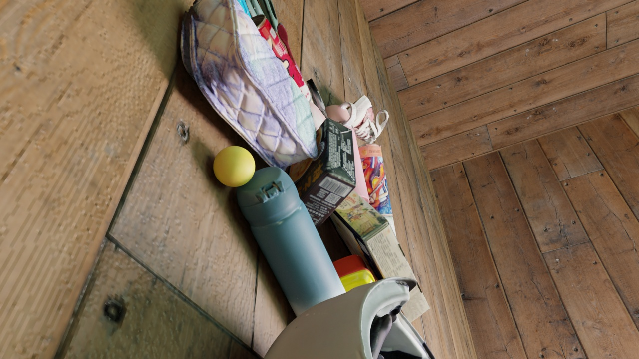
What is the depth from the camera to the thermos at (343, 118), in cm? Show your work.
Edges: (338, 104), (364, 199)
True size parallel to the image plane ≈ 17.4 cm
Size in the image = sqrt((364 - 338)^2 + (199 - 104)^2) = 98 px
Focal length ≈ 460 px
Depth = focal length * true size / size in the image = 460 * 17.4 / 98 = 81.7 cm
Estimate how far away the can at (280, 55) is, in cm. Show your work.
Edges: (252, 17), (312, 100)
True size parallel to the image plane ≈ 14.1 cm
Size in the image = sqrt((312 - 252)^2 + (100 - 17)^2) = 102 px
Depth = focal length * true size / size in the image = 460 * 14.1 / 102 = 63.6 cm
